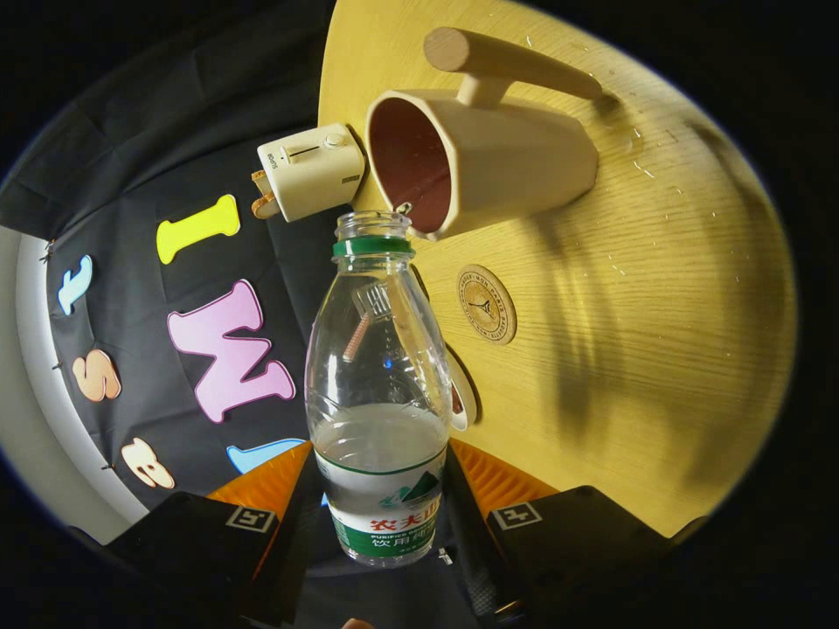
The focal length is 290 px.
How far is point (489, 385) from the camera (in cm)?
35.0
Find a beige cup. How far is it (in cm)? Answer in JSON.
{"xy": [477, 158], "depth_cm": 8.0}
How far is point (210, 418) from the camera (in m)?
0.61
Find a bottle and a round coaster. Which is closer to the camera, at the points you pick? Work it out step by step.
Bottle: pixel (376, 368), depth ≈ 9.6 cm
Round coaster: pixel (485, 298), depth ≈ 27.9 cm
Comparison: 9.6 < 27.9
Answer: bottle
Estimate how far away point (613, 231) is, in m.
0.12
